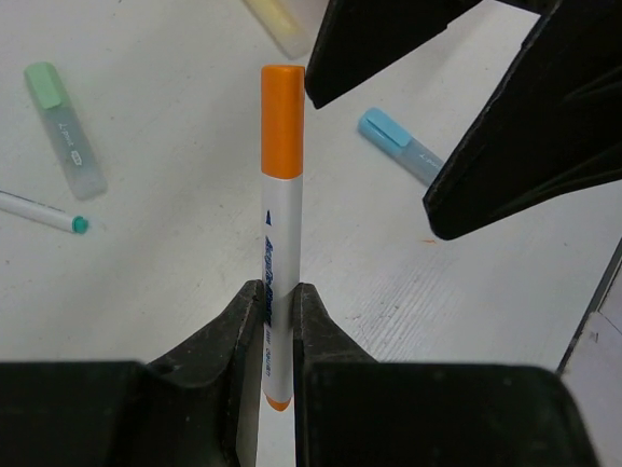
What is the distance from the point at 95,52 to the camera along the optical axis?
13.91 inches

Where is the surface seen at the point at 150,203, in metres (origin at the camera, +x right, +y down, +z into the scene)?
(-0.124, -0.023, 0.323)

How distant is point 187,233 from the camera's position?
1.054 feet

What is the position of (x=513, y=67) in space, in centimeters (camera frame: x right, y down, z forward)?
(4.0, -3.3, 8.5)

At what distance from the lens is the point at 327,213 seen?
346mm

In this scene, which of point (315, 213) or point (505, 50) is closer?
point (315, 213)

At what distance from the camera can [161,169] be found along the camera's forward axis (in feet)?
1.092

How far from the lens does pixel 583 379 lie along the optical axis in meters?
0.339

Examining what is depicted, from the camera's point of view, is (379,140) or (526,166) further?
(379,140)

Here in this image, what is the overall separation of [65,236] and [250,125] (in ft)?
0.554

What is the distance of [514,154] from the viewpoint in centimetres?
9.1

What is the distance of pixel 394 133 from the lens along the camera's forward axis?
1.179 feet

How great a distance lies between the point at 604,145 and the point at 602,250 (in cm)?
34.0

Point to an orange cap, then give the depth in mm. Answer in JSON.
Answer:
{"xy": [282, 123], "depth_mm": 118}

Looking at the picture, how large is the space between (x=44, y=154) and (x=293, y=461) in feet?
0.966

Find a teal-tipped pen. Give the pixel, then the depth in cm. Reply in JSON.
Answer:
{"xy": [19, 204], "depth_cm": 30.0}

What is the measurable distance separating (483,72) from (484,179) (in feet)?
1.234

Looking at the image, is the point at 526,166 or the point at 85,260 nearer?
the point at 526,166

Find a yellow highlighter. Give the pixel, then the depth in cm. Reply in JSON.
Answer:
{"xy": [267, 10], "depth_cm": 38.2}

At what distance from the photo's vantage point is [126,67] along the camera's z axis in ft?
1.160
